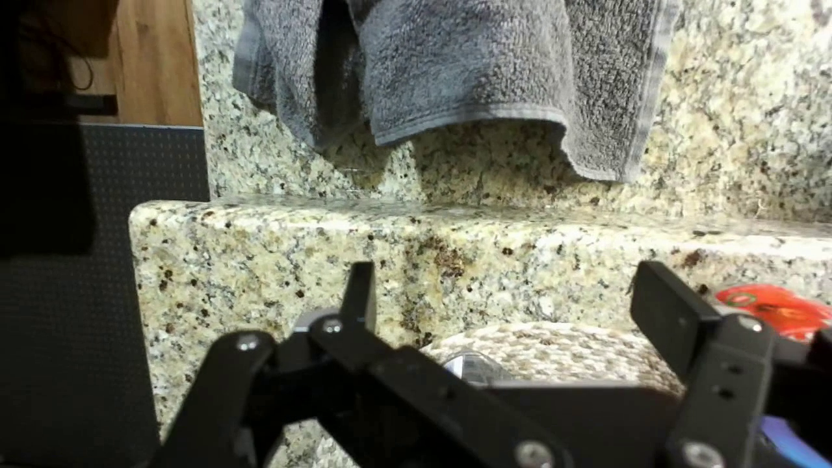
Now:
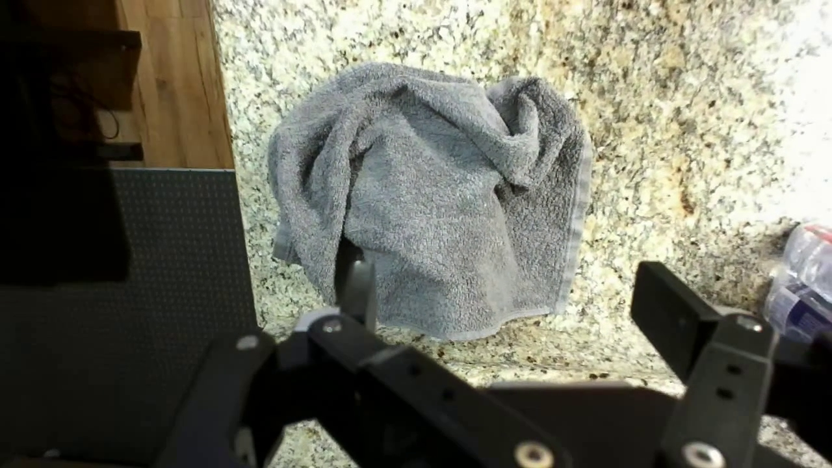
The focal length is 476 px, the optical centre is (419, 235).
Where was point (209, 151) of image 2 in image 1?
[191, 106]
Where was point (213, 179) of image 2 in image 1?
[194, 137]
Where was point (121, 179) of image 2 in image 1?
[91, 136]
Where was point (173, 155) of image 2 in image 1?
[150, 109]
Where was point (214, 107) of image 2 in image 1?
hidden
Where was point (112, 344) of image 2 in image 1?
[69, 328]
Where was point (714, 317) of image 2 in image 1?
on the gripper
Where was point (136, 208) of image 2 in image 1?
[106, 170]
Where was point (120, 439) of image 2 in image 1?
[71, 442]
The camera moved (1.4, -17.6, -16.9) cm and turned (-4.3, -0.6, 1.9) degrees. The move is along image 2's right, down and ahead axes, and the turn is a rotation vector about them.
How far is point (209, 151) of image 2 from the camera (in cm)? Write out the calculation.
Same point in image 1: (191, 106)
Lens distortion: small
Without the rotation = (191, 106) rotated by (4.3, 0.6, -1.9) degrees = (187, 75)
Shift in y = 75 - 151 = -76 px
Pixels from centre = 75 - 235 = -160 px
Depth = (focal length * move down - pixels from centre * move ahead) / shift = (476 * (-17.6) - (-160) * (-16.9)) / (-76) = (-8377.6 - 2704) / (-76) = -11081.6 / (-76) = 145.8 cm
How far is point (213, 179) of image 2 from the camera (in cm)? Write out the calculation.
Same point in image 1: (194, 137)
Lens distortion: small
Without the rotation = (194, 137) rotated by (4.3, 0.6, -1.9) degrees = (192, 107)
Shift in y = 107 - 179 = -72 px
Pixels from centre = 107 - 235 = -128 px
Depth = (focal length * move down - pixels from centre * move ahead) / shift = (476 * (-17.6) - (-128) * (-16.9)) / (-72) = (-8377.6 - 2163.2) / (-72) = -10540.8 / (-72) = 146.4 cm
